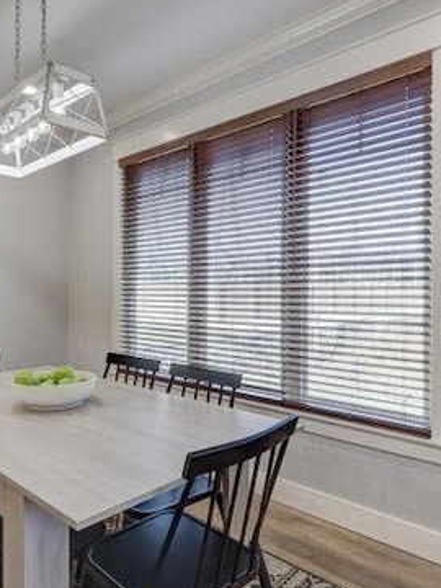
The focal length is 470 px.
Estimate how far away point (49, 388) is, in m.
1.905
